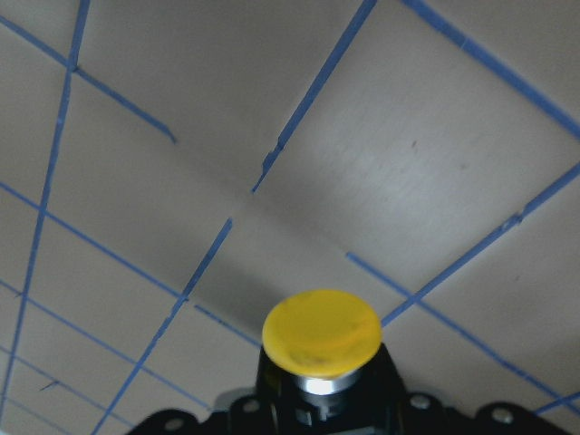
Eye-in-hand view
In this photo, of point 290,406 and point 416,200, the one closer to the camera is point 290,406.
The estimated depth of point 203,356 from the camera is 70.8 centimetres.
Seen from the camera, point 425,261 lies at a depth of 48.3 centimetres.
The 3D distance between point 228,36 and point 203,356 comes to 52.2 centimetres.
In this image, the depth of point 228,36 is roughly 39.8 centimetres.
